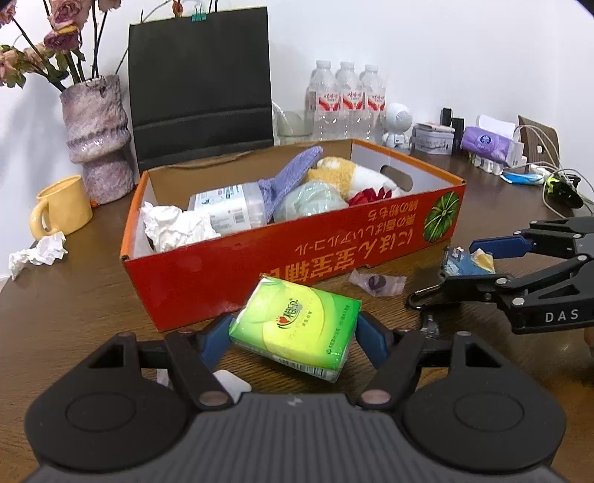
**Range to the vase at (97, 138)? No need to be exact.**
roughly 368 mm

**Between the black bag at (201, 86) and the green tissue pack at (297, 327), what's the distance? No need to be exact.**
roughly 449 mm

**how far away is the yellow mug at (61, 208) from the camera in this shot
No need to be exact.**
roughly 322 mm

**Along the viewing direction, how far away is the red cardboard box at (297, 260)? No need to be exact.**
roughly 210 mm

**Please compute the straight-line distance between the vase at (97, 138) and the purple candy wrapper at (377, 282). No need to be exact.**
roughly 495 mm

